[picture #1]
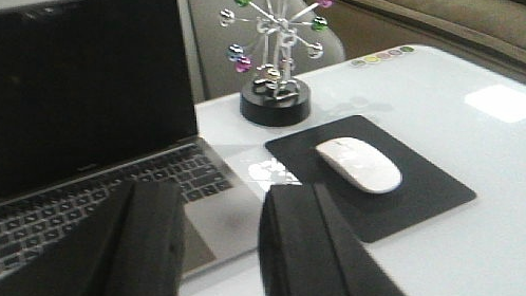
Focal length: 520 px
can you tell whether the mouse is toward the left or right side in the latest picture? right
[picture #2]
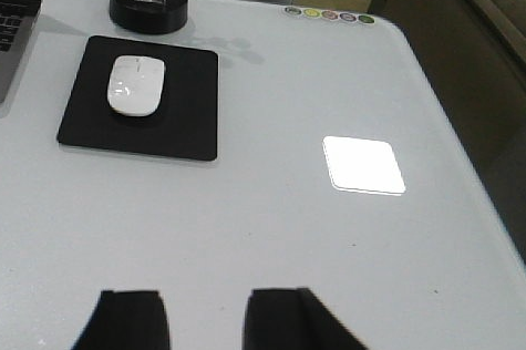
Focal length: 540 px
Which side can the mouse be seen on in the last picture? left
